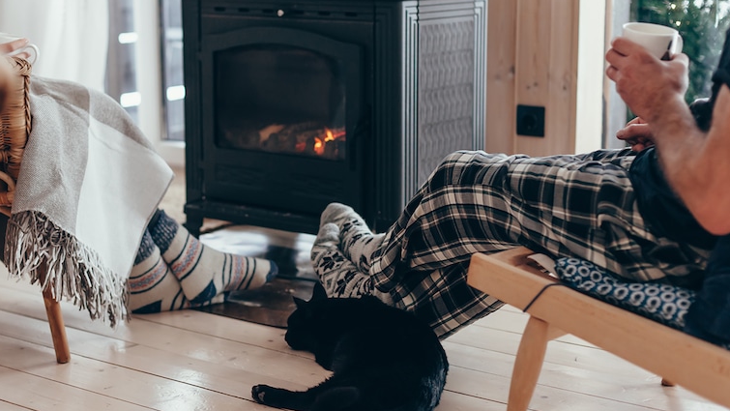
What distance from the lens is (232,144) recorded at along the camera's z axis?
2549 millimetres

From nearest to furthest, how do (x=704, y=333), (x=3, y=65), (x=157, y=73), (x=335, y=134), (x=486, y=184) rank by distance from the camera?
(x=3, y=65) < (x=704, y=333) < (x=486, y=184) < (x=335, y=134) < (x=157, y=73)

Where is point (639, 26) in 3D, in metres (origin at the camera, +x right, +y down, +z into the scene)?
(0.39, -0.26, 1.33)

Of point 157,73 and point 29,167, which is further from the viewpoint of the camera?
point 157,73

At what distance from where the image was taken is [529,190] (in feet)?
4.88

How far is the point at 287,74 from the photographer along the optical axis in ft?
7.98

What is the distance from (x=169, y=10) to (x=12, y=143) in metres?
1.97

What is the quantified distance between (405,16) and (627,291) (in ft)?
3.55

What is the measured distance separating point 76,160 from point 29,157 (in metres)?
0.12

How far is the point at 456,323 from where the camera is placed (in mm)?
1771

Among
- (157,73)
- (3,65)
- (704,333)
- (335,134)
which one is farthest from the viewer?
(157,73)

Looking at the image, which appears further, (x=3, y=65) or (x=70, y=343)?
(x=70, y=343)

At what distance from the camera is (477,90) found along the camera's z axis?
8.26 feet

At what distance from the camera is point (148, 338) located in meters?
2.02

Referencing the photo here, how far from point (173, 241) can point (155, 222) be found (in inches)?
2.4

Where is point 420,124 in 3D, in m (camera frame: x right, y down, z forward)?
(0.14, -0.20, 2.31)

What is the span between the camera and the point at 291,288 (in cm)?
234

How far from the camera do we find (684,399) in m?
1.73

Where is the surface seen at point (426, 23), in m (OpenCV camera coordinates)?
(0.15, -0.44, 2.27)

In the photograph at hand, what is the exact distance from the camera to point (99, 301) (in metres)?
1.88

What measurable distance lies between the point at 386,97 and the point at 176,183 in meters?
1.40

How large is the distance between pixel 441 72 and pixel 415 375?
99 cm
